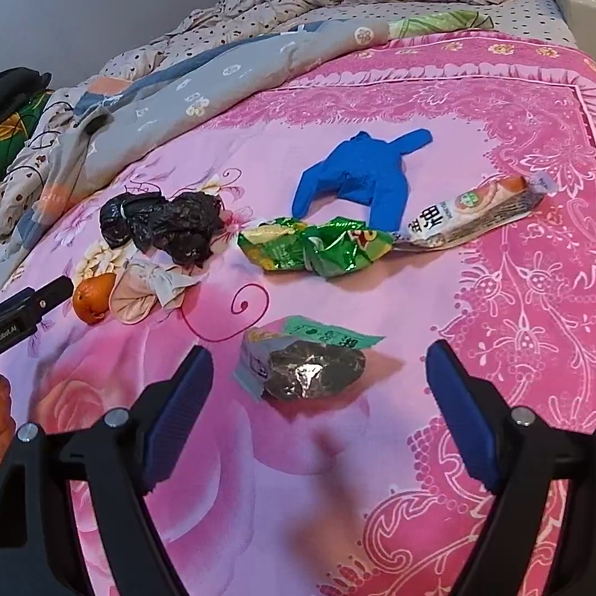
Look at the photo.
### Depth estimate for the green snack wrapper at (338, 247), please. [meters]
0.217 m

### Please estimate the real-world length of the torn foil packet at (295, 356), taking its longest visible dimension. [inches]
2.6 in

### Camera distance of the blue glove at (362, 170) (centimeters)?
28.6 cm

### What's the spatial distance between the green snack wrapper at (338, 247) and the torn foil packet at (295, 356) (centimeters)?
8.0 cm

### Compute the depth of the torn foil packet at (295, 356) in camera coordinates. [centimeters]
16.8 cm

